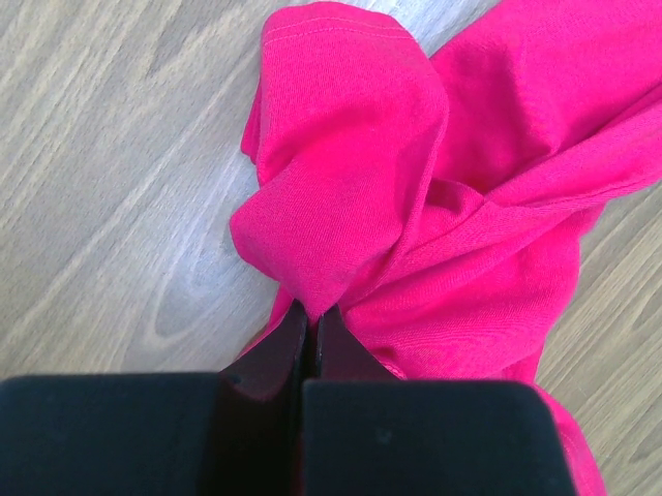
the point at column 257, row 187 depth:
201 mm
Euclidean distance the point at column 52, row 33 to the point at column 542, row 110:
227 mm
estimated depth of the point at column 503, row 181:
200 mm
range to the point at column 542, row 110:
192 mm
